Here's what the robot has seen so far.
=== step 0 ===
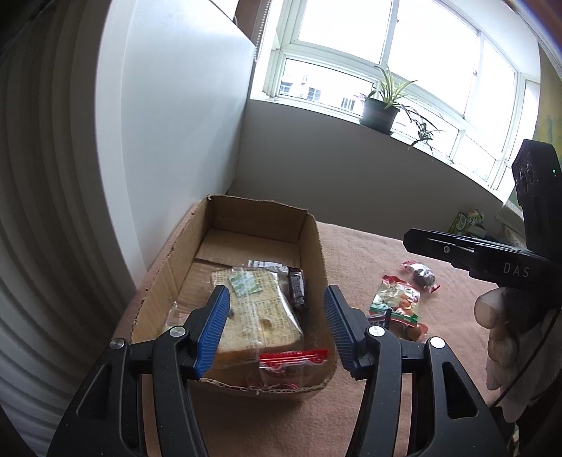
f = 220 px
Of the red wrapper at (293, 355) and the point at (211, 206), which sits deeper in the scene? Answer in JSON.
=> {"answer": "point at (211, 206)"}
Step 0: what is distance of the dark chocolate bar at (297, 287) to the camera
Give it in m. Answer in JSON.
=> {"answer_m": 0.239}
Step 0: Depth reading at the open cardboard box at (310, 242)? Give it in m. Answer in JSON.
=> {"answer_m": 0.297}
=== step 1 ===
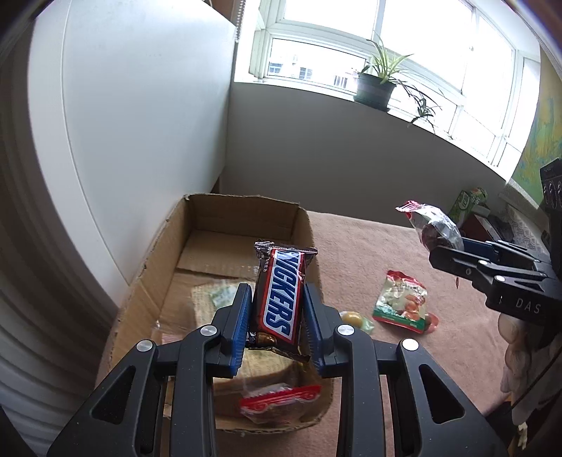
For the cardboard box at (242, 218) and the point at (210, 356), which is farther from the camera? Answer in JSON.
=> {"answer": "cardboard box at (242, 218)"}
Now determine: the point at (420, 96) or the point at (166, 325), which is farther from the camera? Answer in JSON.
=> {"answer": "point at (420, 96)"}
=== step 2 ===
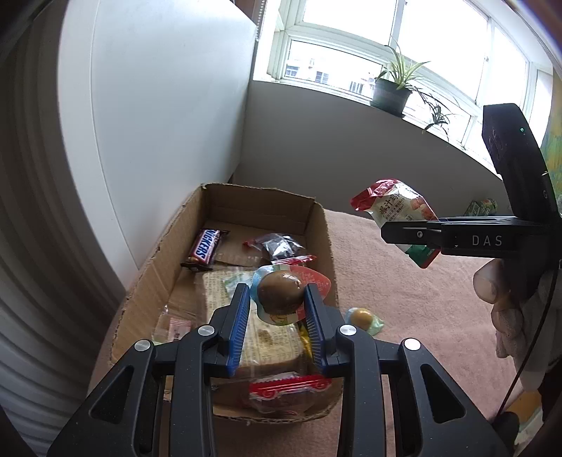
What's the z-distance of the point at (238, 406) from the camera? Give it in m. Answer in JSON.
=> {"answer_m": 0.138}
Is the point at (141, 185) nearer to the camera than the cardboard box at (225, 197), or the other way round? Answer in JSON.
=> {"answer": "point at (141, 185)"}
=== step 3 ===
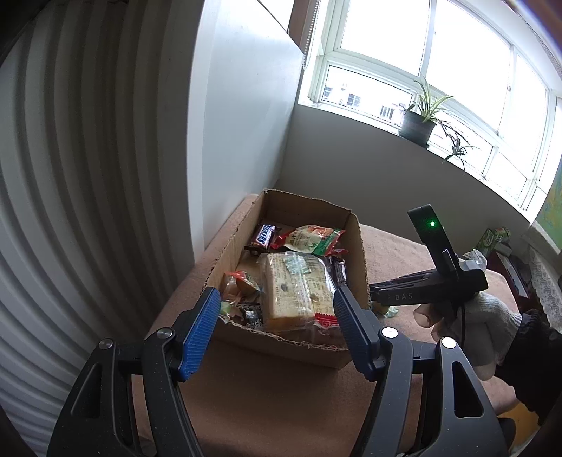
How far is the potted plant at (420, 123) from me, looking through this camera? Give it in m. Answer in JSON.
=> {"answer_m": 0.605}
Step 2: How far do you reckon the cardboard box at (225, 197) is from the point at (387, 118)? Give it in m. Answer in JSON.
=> {"answer_m": 0.654}
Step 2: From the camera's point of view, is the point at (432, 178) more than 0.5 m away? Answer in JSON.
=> {"answer": true}
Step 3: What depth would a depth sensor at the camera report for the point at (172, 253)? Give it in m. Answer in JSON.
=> {"answer_m": 0.290}
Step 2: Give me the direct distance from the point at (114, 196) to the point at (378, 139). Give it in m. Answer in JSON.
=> {"answer_m": 0.774}
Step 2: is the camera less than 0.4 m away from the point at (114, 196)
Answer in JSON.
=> {"answer": true}
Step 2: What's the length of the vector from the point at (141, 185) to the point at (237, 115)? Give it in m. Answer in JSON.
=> {"answer_m": 0.457}
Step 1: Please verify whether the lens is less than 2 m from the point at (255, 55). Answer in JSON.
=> {"answer": true}
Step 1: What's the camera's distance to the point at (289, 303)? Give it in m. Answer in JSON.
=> {"answer_m": 0.103}
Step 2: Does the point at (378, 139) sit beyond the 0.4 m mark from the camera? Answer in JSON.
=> {"answer": true}
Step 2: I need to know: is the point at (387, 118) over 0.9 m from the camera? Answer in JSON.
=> {"answer": false}
